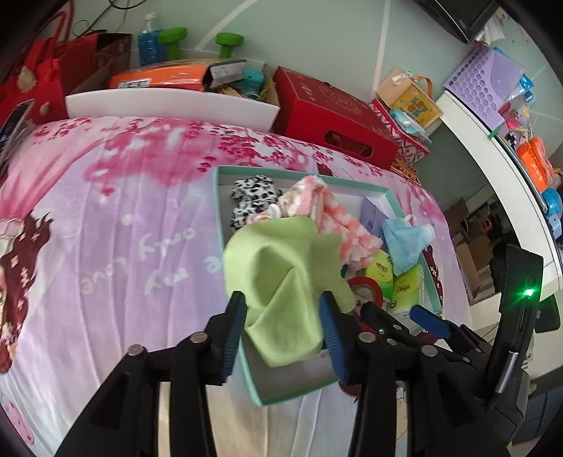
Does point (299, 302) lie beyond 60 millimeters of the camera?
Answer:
Yes.
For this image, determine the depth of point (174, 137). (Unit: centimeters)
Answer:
24.7 centimeters.
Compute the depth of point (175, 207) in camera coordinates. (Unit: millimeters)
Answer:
205 millimeters.
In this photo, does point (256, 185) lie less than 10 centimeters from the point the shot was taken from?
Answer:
No.
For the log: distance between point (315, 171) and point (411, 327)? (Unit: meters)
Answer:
0.274 meters.
